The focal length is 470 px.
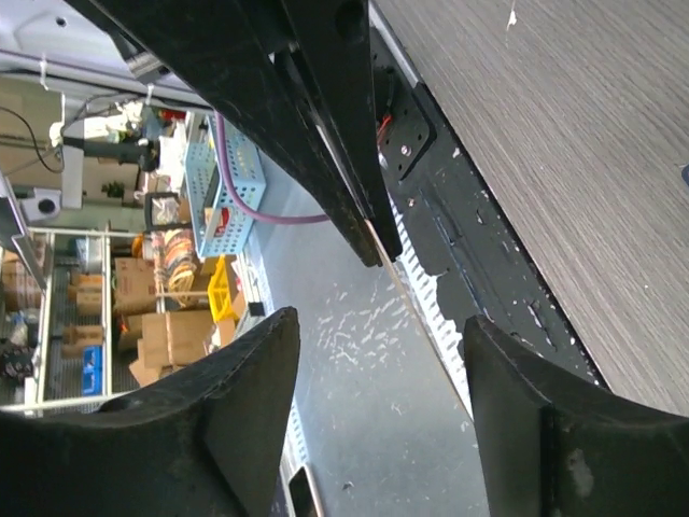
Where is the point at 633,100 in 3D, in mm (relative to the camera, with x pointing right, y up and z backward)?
(181, 99, -274)

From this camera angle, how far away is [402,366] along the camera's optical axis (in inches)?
18.95

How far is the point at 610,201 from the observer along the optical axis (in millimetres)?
285

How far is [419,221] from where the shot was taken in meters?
0.46

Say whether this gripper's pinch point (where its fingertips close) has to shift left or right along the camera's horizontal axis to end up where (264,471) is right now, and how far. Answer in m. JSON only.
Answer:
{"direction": "left", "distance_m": 0.030}

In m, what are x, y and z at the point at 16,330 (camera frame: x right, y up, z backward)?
(-2.733, -0.602, -4.163)

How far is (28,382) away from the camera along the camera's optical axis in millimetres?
3949

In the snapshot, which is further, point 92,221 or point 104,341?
point 92,221

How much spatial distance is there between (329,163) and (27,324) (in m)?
4.90

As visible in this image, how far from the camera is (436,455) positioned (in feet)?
1.41

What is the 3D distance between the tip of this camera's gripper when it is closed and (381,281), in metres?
0.37

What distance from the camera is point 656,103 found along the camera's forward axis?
0.26 m

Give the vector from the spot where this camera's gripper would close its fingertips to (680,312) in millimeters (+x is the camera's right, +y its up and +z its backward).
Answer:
(180, -14, -97)

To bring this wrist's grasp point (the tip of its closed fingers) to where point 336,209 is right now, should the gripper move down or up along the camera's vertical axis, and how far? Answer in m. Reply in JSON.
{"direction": "up", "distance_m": 0.032}

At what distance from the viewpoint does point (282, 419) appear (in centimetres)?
12.4

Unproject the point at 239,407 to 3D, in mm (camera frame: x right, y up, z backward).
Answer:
(-20, -28, -90)

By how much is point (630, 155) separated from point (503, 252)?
120 mm

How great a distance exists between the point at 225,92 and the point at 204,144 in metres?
1.04

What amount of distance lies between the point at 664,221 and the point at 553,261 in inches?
3.19

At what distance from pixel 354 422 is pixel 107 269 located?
14.548 ft

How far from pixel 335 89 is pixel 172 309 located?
3.79 meters

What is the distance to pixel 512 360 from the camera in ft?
0.31

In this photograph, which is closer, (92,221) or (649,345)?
(649,345)

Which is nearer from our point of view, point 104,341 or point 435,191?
point 435,191

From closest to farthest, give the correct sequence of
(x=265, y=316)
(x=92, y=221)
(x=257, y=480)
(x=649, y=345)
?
(x=257, y=480) → (x=649, y=345) → (x=265, y=316) → (x=92, y=221)

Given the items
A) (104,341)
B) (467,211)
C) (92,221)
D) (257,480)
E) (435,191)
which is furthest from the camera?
(92,221)

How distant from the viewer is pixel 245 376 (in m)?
0.09
